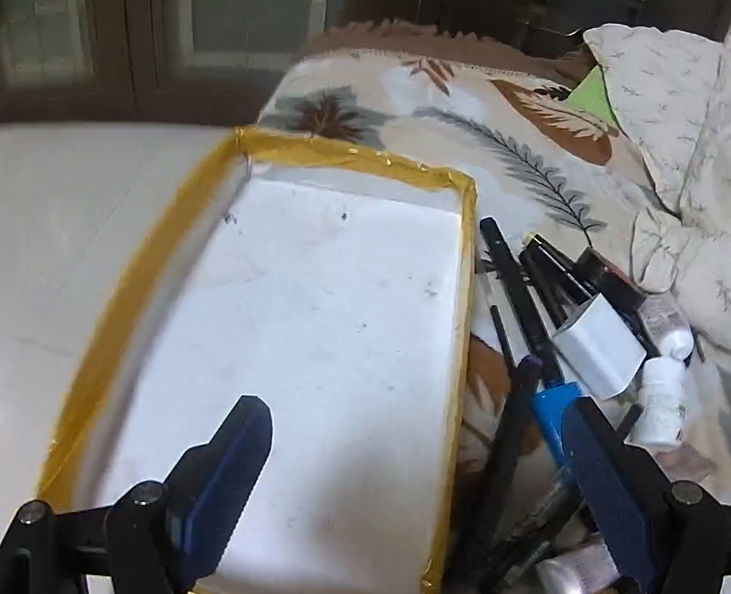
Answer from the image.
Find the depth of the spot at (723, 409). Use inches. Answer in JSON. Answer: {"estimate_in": 9.7}
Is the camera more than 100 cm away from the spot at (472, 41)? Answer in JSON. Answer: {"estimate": false}
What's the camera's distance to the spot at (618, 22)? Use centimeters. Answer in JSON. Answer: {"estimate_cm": 82.8}
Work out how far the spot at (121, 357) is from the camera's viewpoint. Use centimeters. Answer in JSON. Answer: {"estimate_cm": 22.2}
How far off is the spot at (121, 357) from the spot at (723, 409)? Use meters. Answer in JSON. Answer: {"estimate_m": 0.403}
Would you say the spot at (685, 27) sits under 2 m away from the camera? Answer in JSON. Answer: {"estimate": true}
